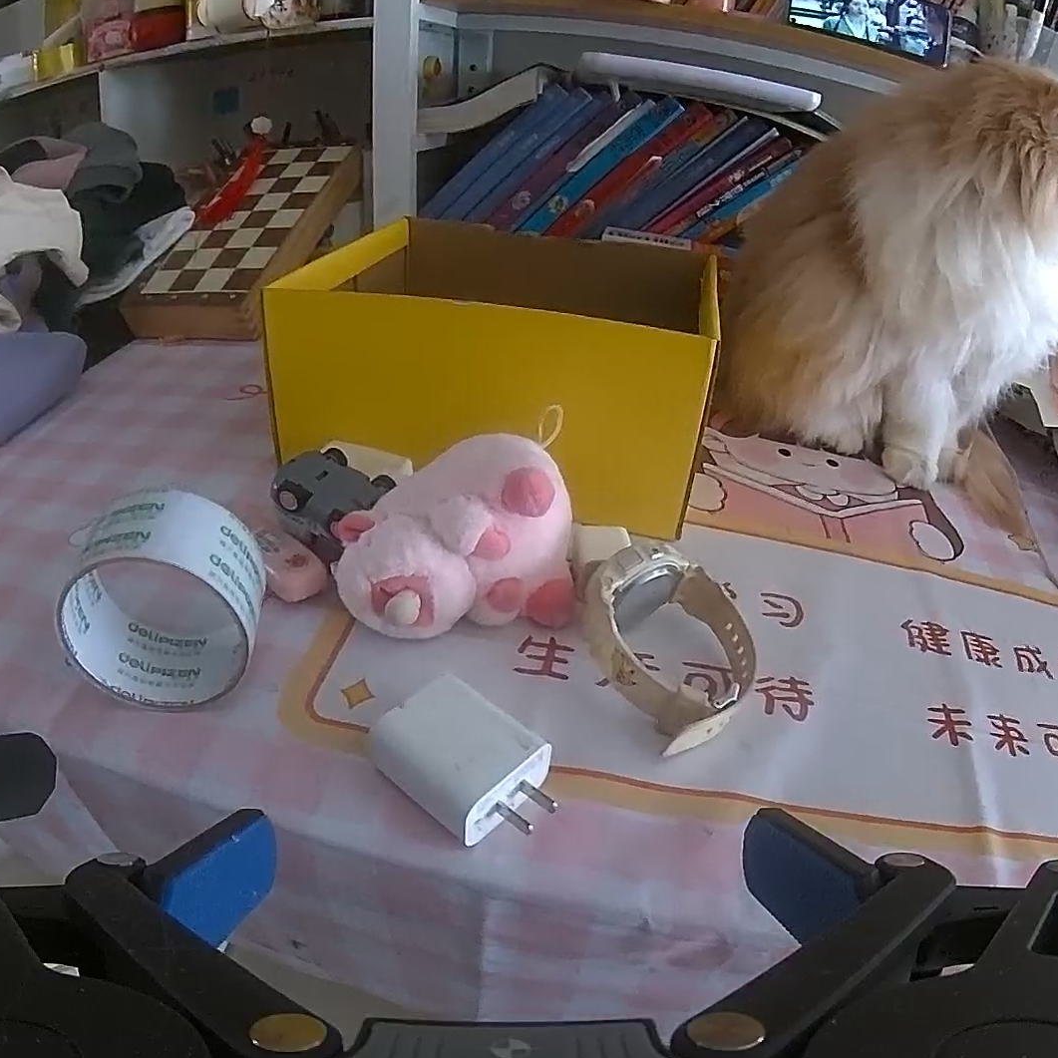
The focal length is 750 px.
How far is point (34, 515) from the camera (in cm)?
39.4
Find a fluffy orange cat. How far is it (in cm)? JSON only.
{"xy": [900, 265], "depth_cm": 37.3}
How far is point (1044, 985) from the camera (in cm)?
5.3
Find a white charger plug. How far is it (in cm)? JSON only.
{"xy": [462, 759], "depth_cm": 25.3}
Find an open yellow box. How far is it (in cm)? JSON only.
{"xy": [482, 375], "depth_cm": 35.8}
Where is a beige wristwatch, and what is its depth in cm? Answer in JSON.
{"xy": [671, 639], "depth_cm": 34.2}
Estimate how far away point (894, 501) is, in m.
0.46
